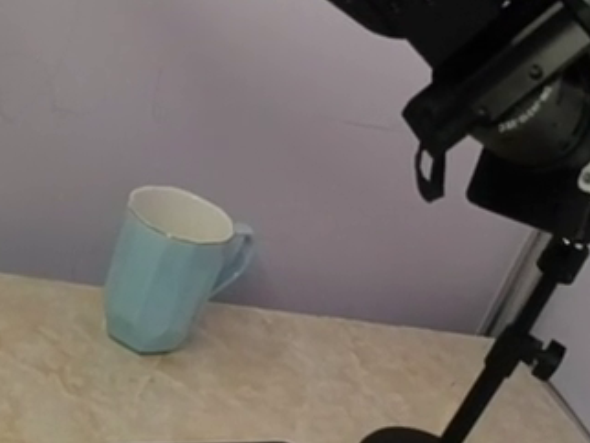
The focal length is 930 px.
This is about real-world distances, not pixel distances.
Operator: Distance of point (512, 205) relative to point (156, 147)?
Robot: 0.386 m
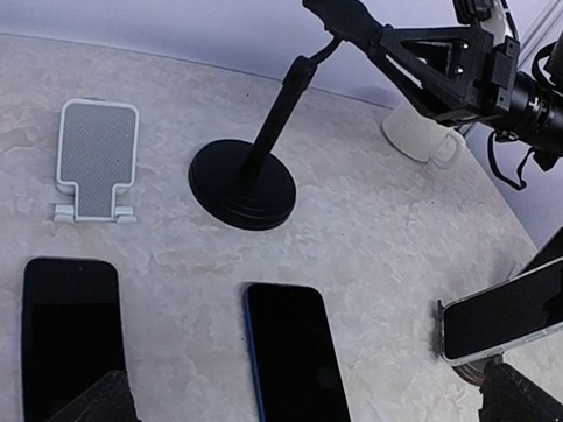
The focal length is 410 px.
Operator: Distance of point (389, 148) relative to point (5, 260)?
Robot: 0.537 m
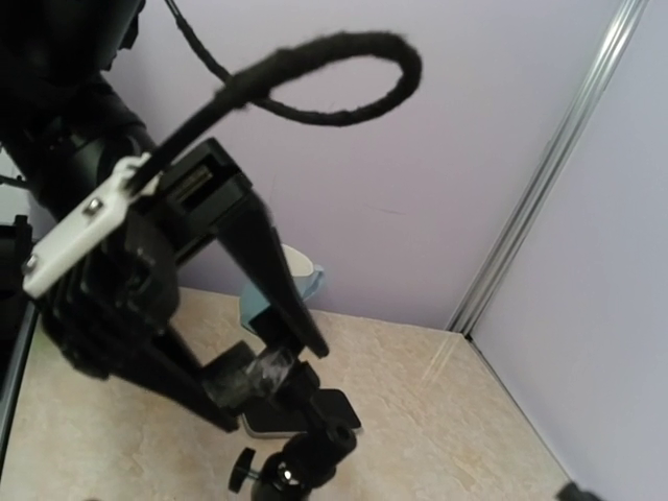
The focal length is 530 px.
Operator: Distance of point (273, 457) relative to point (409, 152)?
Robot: 0.636 m
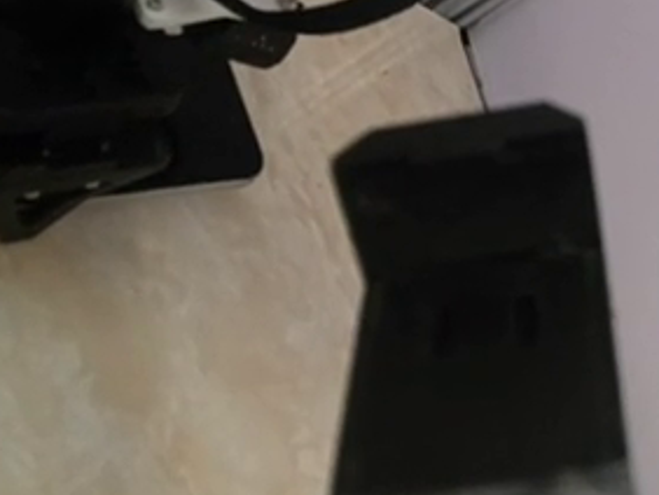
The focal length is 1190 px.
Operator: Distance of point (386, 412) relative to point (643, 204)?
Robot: 0.701 m
